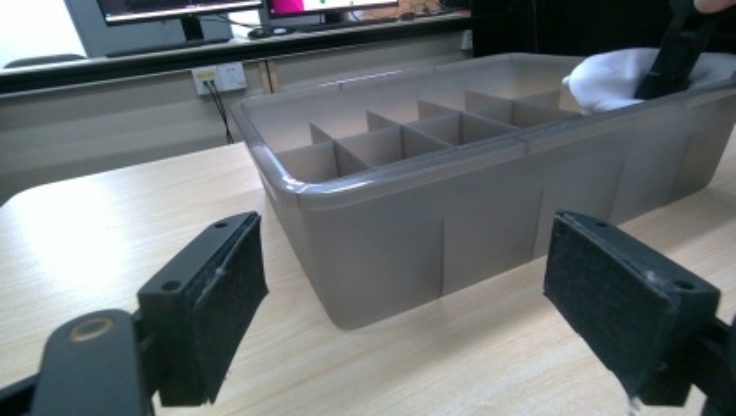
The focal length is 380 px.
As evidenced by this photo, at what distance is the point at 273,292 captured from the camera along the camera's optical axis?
21.4 centimetres

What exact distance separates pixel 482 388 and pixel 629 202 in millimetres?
158

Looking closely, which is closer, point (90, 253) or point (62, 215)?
point (90, 253)

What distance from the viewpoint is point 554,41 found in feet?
2.901

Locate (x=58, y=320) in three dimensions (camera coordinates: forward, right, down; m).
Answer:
(0.213, -0.174, 0.063)

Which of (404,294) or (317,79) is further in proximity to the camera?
(317,79)

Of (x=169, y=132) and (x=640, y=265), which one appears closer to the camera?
(x=640, y=265)

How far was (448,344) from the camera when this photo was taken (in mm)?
170

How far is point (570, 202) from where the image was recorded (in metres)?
0.203

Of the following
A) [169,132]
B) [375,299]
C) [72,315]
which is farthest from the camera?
[169,132]

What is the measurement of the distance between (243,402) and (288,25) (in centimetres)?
168.4

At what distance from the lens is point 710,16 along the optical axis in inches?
7.99

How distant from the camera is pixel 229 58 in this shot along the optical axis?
1163 millimetres

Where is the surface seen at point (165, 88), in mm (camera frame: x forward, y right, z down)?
(1227, -653, -387)

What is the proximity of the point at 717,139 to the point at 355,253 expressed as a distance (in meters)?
0.247

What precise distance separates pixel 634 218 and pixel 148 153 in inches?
54.79

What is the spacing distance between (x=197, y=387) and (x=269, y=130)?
0.294 m

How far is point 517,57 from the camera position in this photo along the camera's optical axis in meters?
0.409

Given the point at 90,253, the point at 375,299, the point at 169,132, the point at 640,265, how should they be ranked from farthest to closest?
1. the point at 169,132
2. the point at 90,253
3. the point at 375,299
4. the point at 640,265

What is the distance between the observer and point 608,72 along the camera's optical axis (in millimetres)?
274

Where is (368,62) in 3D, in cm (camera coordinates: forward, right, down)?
(142.2, 0.0, -54.4)

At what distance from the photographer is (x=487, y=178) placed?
0.169m

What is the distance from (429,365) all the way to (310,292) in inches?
3.14
